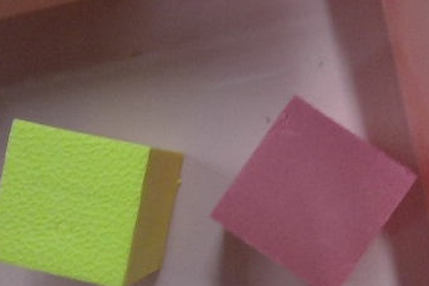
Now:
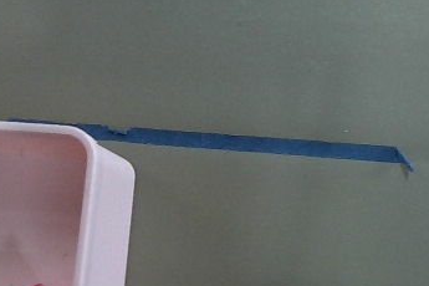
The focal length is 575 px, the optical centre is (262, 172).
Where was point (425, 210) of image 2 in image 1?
out of view
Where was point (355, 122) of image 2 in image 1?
out of view
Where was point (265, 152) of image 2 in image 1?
out of view
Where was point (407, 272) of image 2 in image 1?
out of view
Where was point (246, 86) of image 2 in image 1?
out of view
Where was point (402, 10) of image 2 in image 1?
out of view
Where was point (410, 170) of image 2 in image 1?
out of view
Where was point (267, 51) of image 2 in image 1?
out of view
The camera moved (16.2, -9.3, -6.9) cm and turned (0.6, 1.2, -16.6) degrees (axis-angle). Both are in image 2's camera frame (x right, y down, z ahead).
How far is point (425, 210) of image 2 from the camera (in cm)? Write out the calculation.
In image 1: out of view, so can't triangulate
Depth by eye ≈ 35.6 cm
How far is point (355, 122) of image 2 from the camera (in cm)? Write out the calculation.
In image 1: out of view, so can't triangulate
Depth by eye ≈ 36.0 cm
